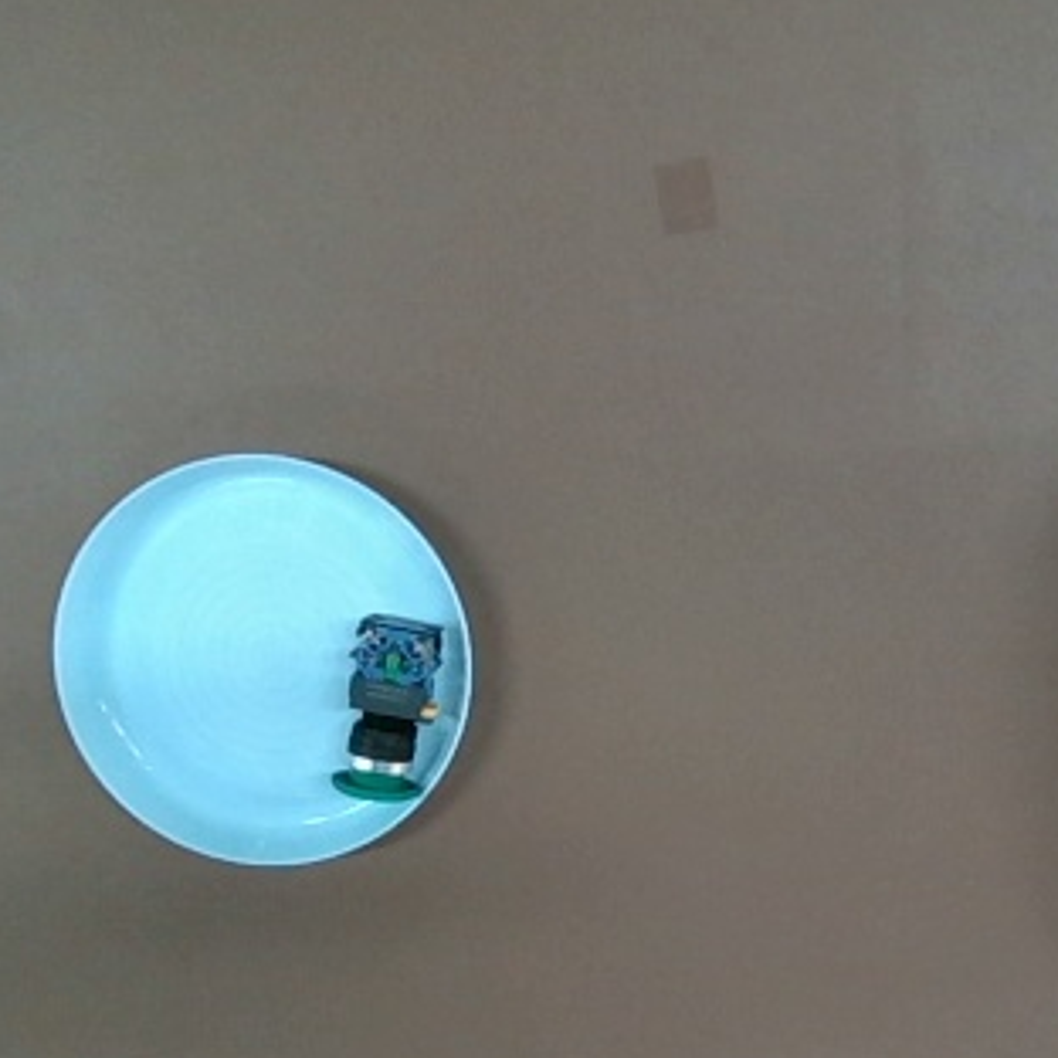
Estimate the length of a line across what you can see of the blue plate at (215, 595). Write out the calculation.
Actual size ≈ 18.3 cm
Edges: (262, 456), (262, 863)
Apparent size = 863 - 456 = 407 px
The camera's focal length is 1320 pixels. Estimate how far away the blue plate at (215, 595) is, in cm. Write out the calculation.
Distance = focal length · actual size / apparent size = 1320 · 18.3 / 407 = 59.4 cm
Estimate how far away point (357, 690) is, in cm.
56.8
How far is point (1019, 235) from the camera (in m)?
0.565
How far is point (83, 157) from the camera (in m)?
0.561
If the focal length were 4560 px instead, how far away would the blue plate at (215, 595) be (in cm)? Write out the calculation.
Distance = focal length · actual size / apparent size = 4560 · 18.3 / 407 = 205.0 cm
